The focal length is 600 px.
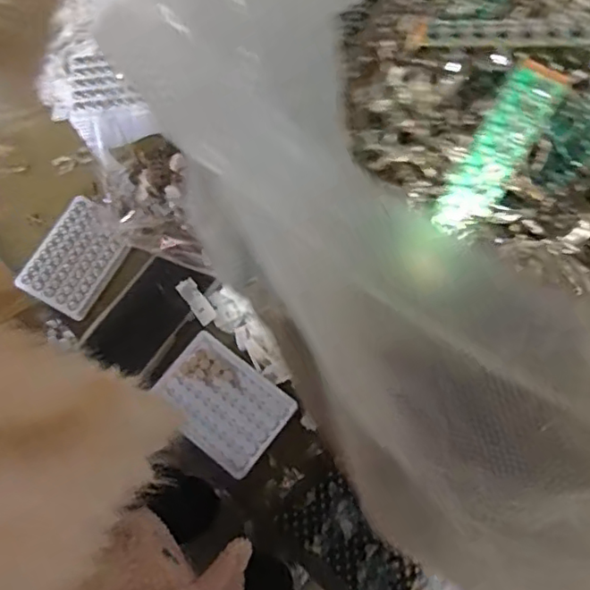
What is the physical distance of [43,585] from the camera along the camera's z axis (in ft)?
0.658

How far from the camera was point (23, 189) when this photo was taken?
27.81 inches

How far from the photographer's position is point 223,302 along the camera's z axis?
0.658m

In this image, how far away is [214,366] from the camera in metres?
0.622

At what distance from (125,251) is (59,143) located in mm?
161

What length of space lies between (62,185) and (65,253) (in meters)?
0.088

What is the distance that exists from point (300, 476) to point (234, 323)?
17.7 centimetres

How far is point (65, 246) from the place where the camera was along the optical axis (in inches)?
27.29

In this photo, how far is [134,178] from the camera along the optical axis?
0.697 metres

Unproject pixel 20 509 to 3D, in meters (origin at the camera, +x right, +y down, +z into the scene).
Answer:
(-0.095, 0.074, 0.207)

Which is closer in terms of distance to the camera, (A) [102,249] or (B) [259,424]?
(B) [259,424]

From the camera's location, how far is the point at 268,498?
0.608 meters

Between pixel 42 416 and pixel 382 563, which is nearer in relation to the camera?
pixel 42 416

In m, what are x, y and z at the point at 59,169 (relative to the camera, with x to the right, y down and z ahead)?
(-0.283, -0.151, 0.717)

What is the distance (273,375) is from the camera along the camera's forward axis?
2.050ft

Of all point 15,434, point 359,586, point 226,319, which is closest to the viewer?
point 15,434

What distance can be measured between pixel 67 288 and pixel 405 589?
0.477 m

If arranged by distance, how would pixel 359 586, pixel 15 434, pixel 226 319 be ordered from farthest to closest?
pixel 226 319, pixel 359 586, pixel 15 434

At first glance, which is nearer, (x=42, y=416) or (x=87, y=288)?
(x=42, y=416)

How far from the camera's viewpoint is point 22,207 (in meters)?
0.703

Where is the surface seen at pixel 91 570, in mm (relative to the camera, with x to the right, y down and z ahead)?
(-75, 102, 220)

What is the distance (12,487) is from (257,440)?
401 mm

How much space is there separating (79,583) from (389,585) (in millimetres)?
440
